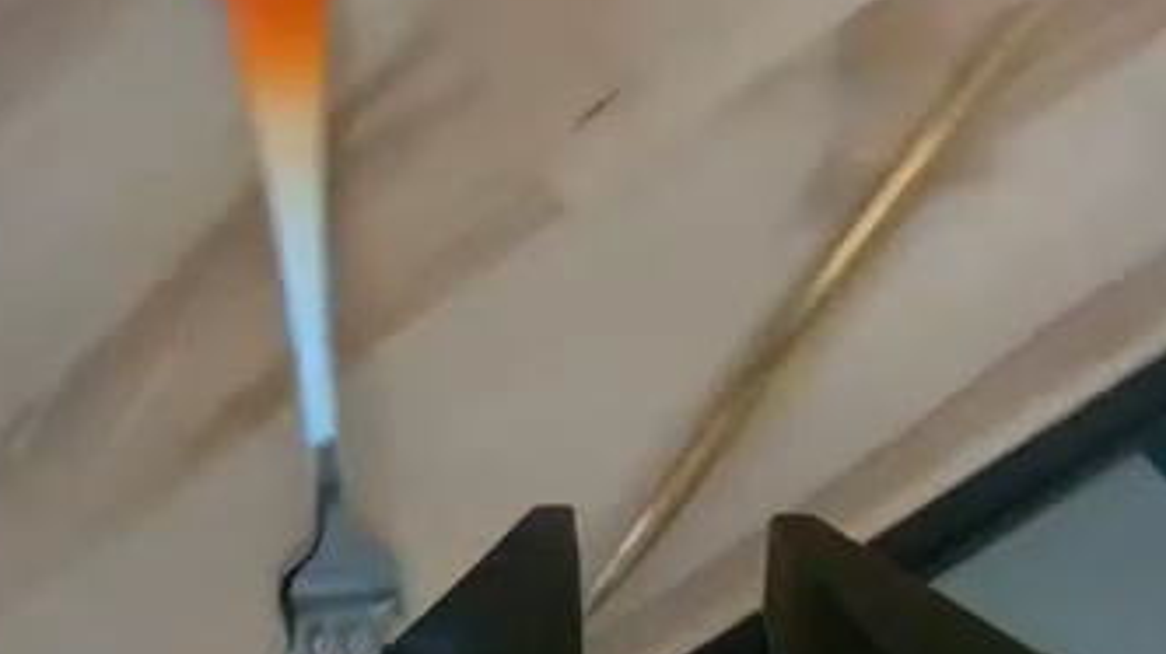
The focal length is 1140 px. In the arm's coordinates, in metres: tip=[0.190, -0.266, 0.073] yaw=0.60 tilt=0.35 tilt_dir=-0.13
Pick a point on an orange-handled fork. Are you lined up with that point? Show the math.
Orange-handled fork: pixel (288, 141)
Where the gripper would land: (507, 215)
Offset right in the image ≈ -0.031 m
Offset up in the image ≈ 0.015 m
Image right, in the arm's axes = (cos(yaw), sin(yaw)) = (cos(0.60), sin(0.60)) = (0.825, 0.565)
Image up, in the arm's axes = (-sin(yaw), cos(yaw)) = (-0.565, 0.825)
Move = offset right · image right + offset up · image up = -0.031 · (0.825, 0.565) + 0.015 · (-0.565, 0.825) = (-0.034, -0.005) m
Goal = tip + move = (0.190, -0.266) + (-0.034, -0.005) = (0.156, -0.271) m
Distance to move = √((-0.034)² + (-0.005)²) = 0.034 m
Lined up (within 0.02 m)? 0.034 ≥ 0.02, so no
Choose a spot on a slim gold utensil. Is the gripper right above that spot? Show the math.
Slim gold utensil: pixel (817, 285)
Where the gripper would land: (507, 215)
Offset right in the image ≈ 0.052 m
Offset up in the image ≈ -0.018 m
Image right, in the arm's axes = (cos(yaw), sin(yaw)) = (cos(0.60), sin(0.60)) = (0.825, 0.565)
Image up, in the arm's axes = (-sin(yaw), cos(yaw)) = (-0.565, 0.825)
Move = offset right · image right + offset up · image up = 0.052 · (0.825, 0.565) + (-0.018) · (-0.565, 0.825) = (0.053, 0.015) m
Goal = tip + move = (0.190, -0.266) + (0.053, 0.015) = (0.243, -0.251) m
Distance to move = √(0.053² + 0.015²) = 0.055 m
Lined up (within 0.02 m)? 0.055 ≥ 0.02, so no
